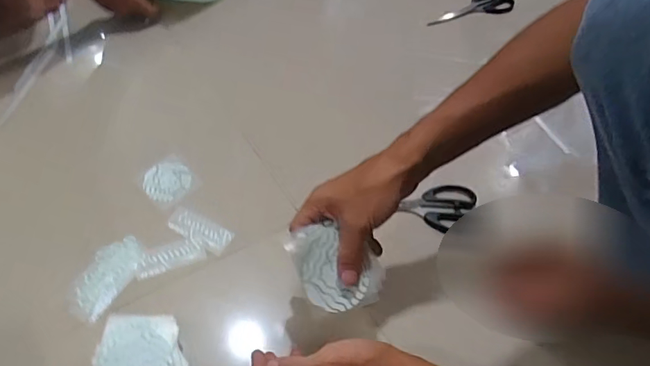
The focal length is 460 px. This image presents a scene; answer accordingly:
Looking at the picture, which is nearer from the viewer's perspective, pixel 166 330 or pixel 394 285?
pixel 166 330

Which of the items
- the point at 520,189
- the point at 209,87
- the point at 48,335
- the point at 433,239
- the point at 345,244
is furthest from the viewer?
the point at 209,87

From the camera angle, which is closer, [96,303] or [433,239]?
[96,303]

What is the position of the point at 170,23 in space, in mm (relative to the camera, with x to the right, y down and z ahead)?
(-306, -314, 857)

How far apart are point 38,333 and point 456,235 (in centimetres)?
53.6

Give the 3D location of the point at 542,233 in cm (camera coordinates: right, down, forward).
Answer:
(27.8, 6.3, 64.0)

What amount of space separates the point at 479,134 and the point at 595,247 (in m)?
0.265

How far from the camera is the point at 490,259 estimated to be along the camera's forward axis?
0.616m

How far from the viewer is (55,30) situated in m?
0.806

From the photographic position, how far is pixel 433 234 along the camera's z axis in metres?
0.632

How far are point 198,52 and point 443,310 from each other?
682 mm

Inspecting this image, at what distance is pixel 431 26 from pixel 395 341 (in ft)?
2.094

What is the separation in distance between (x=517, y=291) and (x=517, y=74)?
0.897 feet

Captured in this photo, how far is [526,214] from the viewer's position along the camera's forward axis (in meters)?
0.669

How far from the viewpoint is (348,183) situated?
0.451 m

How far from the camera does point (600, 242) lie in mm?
608

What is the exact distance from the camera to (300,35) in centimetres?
102.7

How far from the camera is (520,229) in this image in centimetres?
65.1

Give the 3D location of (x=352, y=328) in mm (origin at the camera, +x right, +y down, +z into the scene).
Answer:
(29, 167, 546)

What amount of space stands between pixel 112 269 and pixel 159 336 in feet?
0.419

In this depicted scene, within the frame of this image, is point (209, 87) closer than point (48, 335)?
No

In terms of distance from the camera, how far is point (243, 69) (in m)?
1.000

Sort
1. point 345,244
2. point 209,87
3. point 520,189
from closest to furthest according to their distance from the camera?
point 345,244, point 520,189, point 209,87
